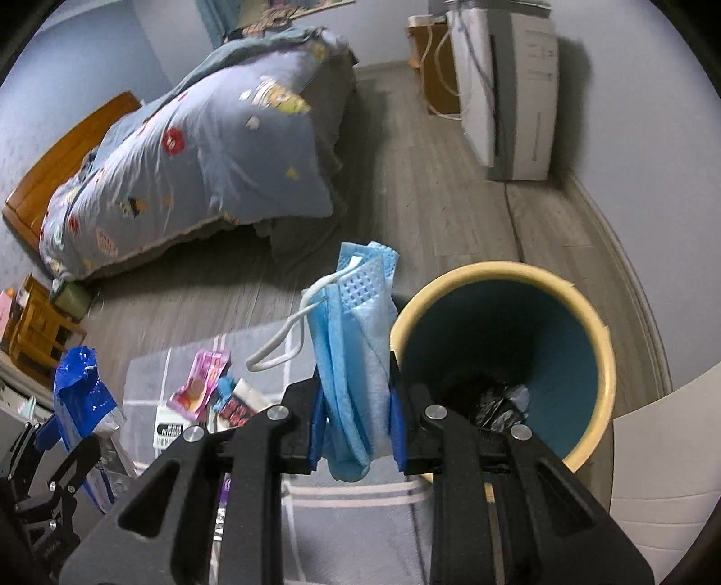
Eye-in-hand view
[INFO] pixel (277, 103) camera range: 431mm
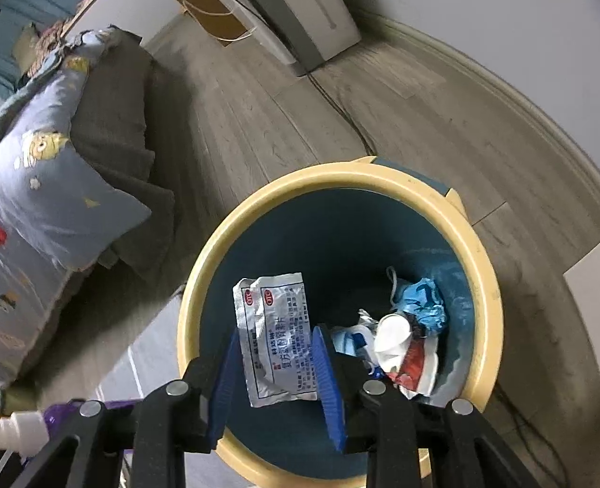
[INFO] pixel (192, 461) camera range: 225mm
